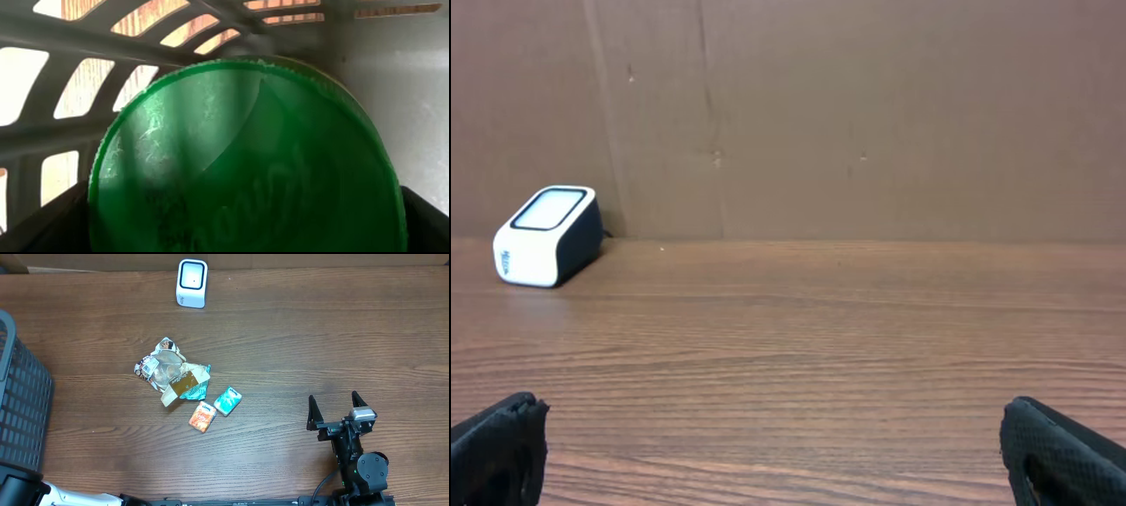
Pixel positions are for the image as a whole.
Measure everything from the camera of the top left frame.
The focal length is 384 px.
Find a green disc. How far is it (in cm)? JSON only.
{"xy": [246, 176], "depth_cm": 8.0}
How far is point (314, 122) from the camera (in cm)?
7.8
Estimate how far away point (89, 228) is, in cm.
8.3
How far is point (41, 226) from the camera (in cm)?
7.0
